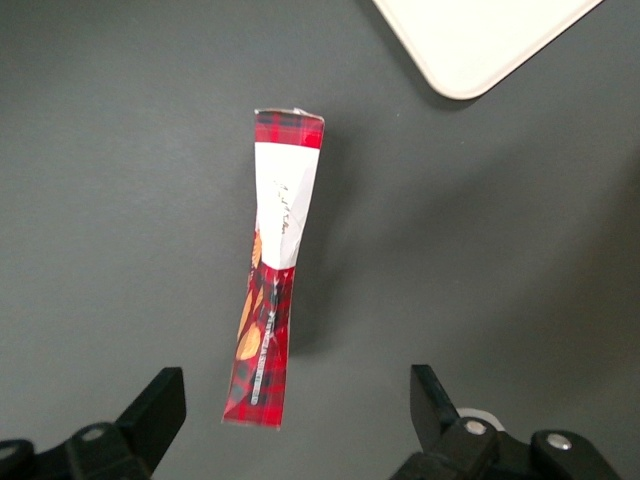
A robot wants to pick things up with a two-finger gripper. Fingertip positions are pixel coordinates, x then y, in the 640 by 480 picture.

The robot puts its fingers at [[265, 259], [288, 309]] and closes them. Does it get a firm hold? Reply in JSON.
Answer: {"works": false, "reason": "too_narrow"}

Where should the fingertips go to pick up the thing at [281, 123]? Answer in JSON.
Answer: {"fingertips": [[244, 271], [310, 279]]}

